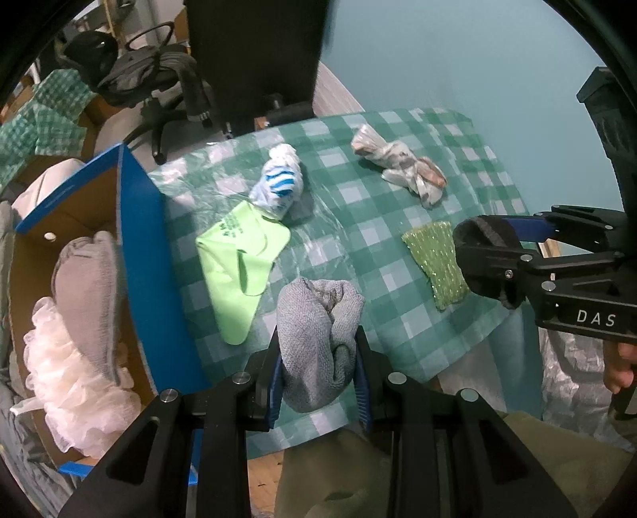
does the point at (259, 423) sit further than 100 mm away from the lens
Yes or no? no
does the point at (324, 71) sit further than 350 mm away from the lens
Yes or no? yes
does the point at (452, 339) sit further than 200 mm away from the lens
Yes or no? yes
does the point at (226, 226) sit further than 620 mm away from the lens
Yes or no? no
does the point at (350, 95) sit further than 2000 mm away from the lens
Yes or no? no
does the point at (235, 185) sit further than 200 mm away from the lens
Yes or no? yes
